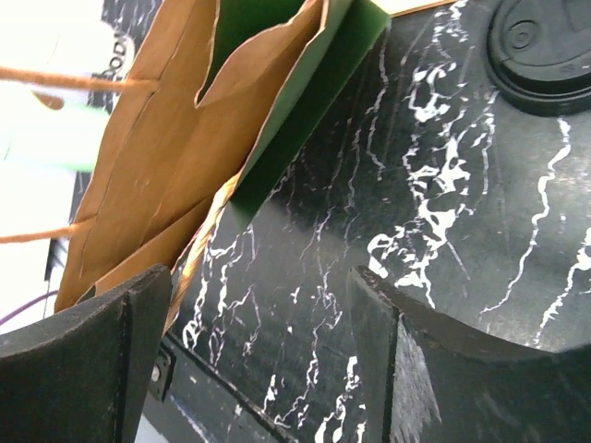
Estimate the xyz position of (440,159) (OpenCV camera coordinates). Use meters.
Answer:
(0.107, -0.046, 0.302)

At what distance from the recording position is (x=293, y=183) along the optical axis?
387 millimetres

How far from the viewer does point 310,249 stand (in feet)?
1.221

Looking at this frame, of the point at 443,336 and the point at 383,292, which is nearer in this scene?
the point at 443,336

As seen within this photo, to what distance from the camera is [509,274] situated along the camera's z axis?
0.895ft

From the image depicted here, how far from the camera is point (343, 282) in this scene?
0.349m

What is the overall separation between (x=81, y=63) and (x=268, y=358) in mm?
450

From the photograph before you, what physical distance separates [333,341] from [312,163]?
0.162m

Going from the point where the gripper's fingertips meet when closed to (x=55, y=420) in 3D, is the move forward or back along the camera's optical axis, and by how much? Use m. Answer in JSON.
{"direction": "back", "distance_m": 0.079}

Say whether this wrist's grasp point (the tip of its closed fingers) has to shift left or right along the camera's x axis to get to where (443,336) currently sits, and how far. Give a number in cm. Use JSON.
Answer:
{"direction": "right", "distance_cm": 4.4}

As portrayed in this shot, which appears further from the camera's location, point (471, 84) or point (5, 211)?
point (5, 211)

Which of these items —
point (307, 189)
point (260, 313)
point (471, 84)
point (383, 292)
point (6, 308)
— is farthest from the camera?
point (6, 308)

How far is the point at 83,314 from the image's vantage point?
3.59 inches

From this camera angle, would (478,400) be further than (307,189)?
No

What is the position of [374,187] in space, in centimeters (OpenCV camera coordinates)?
(6.5, -2.8, 33.4)

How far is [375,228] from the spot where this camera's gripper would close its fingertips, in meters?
0.201

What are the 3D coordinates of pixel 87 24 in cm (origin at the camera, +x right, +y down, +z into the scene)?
(-26.9, -25.5, 50.3)

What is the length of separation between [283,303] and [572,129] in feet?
0.873

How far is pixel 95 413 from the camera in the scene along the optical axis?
0.085 m

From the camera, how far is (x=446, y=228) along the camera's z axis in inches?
11.74

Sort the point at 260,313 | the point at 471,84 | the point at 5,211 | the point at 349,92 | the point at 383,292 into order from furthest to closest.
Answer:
the point at 5,211 → the point at 260,313 → the point at 349,92 → the point at 471,84 → the point at 383,292

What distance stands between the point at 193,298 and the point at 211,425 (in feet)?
0.482

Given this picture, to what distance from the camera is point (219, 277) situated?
0.447m

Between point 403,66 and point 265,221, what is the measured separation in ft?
0.619

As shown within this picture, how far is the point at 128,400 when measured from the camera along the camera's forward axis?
0.343ft

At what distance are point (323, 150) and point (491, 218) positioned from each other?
0.152 meters

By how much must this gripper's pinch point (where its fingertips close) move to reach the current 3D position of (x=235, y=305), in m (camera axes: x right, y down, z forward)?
(-0.050, 0.071, 0.281)
